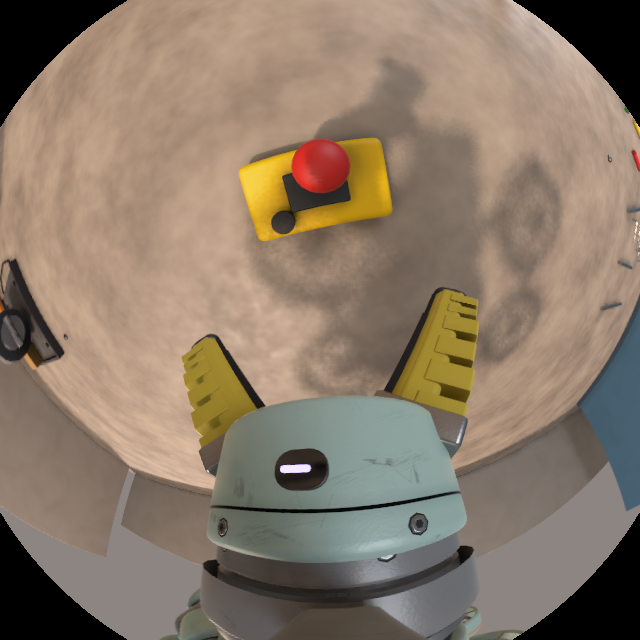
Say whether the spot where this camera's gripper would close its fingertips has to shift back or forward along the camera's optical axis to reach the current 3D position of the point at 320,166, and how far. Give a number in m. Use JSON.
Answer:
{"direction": "forward", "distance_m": 0.091}

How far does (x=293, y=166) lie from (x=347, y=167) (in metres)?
0.063

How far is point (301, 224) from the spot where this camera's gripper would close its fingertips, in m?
0.254

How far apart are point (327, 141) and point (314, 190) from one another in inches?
2.50

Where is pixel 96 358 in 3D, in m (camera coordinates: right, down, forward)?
(-0.877, 0.151, 0.562)

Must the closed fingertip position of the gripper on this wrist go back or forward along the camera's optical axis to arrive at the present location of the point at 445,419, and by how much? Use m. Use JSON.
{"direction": "back", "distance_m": 0.071}

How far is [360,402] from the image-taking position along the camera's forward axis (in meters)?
0.044

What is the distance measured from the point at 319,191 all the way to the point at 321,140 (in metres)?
0.064

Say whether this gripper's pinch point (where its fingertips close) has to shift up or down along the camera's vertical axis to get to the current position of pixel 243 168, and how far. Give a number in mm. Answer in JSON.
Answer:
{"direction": "up", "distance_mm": 230}

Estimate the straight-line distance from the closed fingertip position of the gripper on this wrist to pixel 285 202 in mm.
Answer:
261

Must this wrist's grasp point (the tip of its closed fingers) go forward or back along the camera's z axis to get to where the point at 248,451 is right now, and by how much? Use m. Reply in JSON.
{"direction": "back", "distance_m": 0.079}

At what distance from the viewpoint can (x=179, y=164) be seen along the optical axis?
277 millimetres

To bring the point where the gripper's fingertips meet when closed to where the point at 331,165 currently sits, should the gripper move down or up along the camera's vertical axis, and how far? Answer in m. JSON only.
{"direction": "up", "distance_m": 0.179}

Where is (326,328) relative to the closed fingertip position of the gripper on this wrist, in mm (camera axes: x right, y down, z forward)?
(11, 11, 370)

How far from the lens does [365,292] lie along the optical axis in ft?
1.440

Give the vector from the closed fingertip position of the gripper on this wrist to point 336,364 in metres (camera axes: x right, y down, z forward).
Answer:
(0.038, 0.103, 0.435)

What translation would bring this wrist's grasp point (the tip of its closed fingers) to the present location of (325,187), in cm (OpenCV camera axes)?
(0.3, -16.0, 11.1)

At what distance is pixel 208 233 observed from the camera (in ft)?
1.180

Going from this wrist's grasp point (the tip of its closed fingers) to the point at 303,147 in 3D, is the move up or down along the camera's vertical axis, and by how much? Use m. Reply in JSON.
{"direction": "up", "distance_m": 0.203}

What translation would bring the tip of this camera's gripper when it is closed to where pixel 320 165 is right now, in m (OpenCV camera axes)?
(-0.003, -0.179, 0.091)
